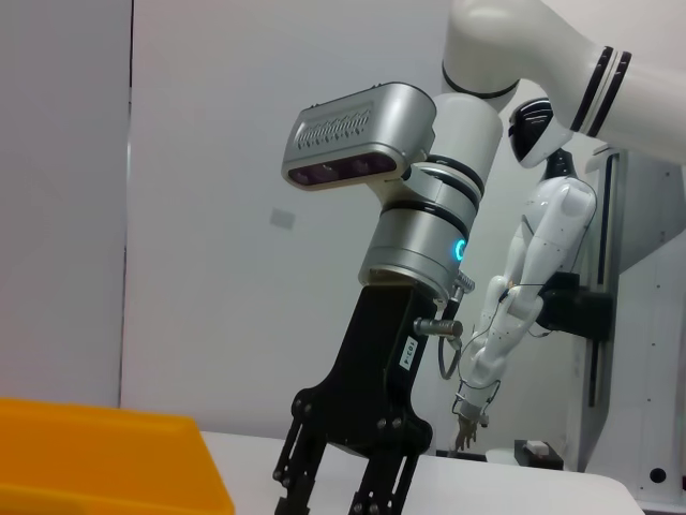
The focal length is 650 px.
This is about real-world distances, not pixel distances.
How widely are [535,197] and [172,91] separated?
1449 mm

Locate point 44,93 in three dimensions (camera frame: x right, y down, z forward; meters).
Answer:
(-0.288, -0.165, 0.652)

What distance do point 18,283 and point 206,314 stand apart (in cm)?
24.8

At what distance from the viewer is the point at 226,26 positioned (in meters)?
0.808

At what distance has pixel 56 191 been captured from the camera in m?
0.681

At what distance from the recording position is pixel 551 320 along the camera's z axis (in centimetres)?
195.5

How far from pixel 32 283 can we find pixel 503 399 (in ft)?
7.074

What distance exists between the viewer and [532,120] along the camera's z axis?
6.620 feet

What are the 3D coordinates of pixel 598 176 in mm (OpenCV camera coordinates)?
(802, -258, 2012)

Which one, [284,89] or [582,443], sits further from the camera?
[582,443]

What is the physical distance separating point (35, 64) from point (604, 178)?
1.732 m

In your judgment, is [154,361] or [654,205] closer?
[154,361]

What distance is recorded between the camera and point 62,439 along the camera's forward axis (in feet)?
1.518

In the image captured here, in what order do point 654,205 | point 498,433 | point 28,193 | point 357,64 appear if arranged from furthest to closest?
point 498,433
point 654,205
point 357,64
point 28,193

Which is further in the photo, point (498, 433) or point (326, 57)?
point (498, 433)

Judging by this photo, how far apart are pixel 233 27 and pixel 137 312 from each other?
377 mm

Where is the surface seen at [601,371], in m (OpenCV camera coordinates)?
(0.787, 0.329, 1.952)

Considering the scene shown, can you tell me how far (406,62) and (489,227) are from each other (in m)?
1.879

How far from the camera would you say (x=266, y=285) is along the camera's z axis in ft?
2.683

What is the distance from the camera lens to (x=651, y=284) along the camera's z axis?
190.1 centimetres

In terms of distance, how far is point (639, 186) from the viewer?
1.905 meters

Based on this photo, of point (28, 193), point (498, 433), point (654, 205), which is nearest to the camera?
point (28, 193)

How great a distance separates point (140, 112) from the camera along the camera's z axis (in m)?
0.825
